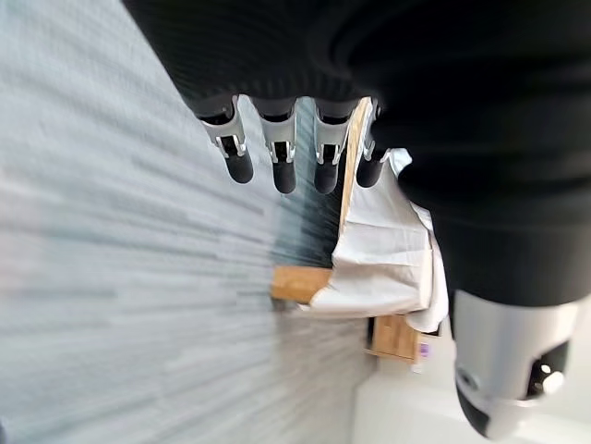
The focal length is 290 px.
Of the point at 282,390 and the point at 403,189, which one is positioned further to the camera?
the point at 282,390

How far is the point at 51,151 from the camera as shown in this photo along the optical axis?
0.482 metres

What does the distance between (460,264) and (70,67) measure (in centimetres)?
67.9

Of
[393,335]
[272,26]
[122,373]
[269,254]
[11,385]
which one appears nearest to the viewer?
[272,26]

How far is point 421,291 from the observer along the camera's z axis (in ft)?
2.695

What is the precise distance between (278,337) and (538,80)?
1.146 m

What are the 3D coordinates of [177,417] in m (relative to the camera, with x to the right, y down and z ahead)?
(-0.314, 0.450, 0.734)

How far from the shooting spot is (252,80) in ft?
0.263

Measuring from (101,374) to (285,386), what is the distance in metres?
0.773

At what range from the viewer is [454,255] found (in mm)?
72

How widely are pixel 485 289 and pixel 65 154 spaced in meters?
0.643

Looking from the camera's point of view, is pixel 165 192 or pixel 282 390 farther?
pixel 282 390

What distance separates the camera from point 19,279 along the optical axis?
17.92 inches

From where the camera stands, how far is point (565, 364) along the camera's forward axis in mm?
78

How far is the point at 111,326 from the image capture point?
22.81 inches

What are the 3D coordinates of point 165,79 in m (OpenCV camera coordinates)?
(-0.308, -0.360, 0.654)

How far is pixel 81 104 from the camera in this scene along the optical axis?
0.513m

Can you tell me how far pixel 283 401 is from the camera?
1.183 meters

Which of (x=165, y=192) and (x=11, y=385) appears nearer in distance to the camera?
(x=11, y=385)

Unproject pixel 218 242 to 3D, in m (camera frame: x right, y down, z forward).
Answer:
(-0.238, 0.011, 0.821)

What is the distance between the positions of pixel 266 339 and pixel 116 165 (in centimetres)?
73.4

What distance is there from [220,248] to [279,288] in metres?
0.293

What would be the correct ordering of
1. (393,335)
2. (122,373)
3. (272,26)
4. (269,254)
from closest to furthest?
1. (272,26)
2. (122,373)
3. (269,254)
4. (393,335)
